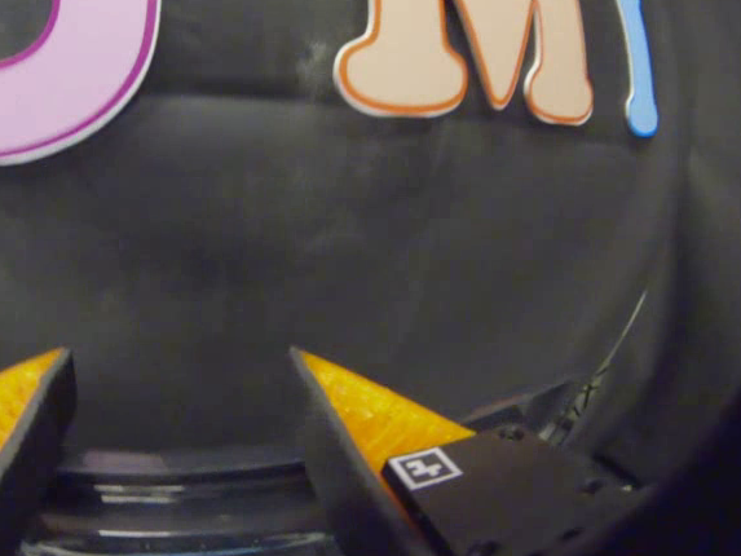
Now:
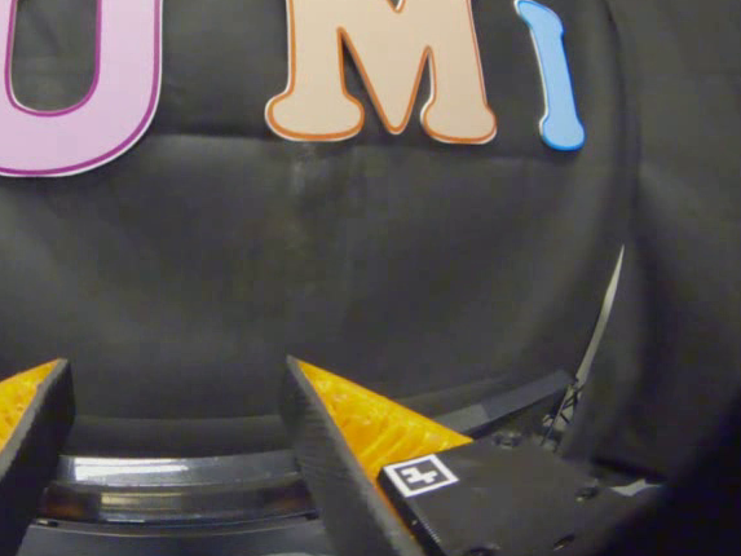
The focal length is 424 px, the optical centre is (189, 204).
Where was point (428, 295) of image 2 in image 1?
[497, 314]
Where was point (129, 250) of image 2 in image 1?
[116, 267]
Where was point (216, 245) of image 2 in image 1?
[243, 260]
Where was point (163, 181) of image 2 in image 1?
[168, 162]
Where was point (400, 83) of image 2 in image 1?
[506, 40]
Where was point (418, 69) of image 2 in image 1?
[524, 23]
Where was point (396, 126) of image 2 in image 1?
[500, 97]
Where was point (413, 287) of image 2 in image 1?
[483, 306]
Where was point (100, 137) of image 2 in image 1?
[66, 99]
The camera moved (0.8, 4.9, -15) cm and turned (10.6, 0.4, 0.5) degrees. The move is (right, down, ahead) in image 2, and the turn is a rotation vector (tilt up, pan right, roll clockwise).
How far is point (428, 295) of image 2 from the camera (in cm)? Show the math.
Same point in image 1: (497, 314)
Lens distortion: too large to triangulate
Depth by eye ~ 43.8 cm
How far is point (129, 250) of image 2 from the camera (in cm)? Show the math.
Same point in image 1: (116, 267)
Lens distortion: too large to triangulate
Depth by eye ~ 41.9 cm
